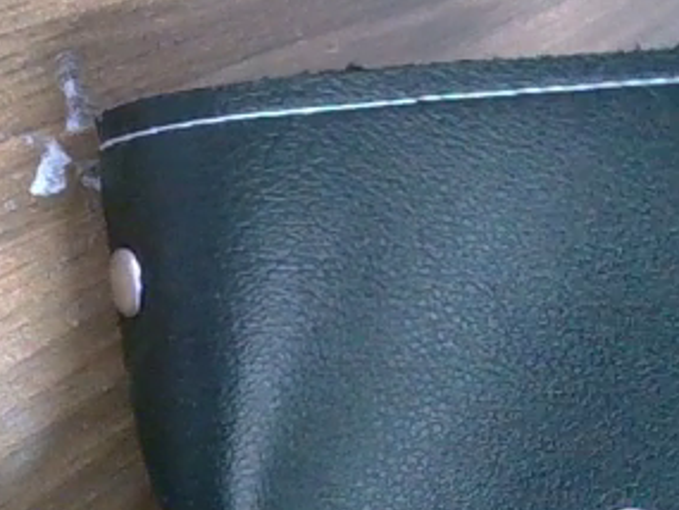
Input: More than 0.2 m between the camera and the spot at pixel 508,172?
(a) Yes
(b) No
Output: (b)
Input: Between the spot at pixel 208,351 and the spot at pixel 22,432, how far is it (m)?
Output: 0.020 m
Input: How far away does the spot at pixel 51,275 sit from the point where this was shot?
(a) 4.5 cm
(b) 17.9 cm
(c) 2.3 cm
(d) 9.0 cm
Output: (d)
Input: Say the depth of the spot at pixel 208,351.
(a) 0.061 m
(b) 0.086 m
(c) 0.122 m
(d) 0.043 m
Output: (b)
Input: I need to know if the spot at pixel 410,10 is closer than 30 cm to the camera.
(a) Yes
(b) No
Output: (a)
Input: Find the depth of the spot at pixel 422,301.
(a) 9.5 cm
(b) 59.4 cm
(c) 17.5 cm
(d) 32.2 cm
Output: (a)
